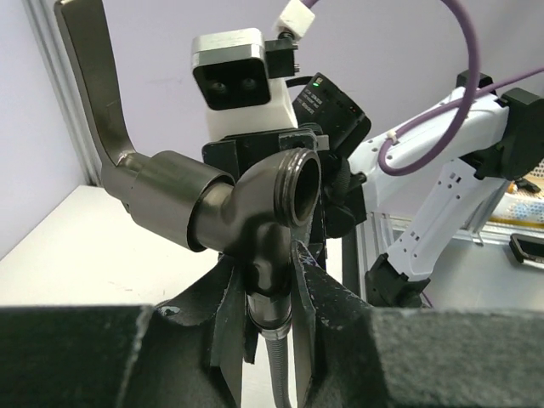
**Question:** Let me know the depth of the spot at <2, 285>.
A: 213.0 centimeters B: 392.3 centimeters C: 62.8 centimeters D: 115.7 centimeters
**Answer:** C

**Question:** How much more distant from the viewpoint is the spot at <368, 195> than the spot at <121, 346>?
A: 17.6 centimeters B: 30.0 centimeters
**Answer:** B

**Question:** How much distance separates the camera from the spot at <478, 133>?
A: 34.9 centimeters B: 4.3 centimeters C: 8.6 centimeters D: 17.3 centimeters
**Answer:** A

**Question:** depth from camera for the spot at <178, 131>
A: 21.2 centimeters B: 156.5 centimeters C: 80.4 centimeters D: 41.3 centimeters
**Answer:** C

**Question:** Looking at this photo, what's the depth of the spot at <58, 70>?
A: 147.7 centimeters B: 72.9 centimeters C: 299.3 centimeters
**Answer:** B

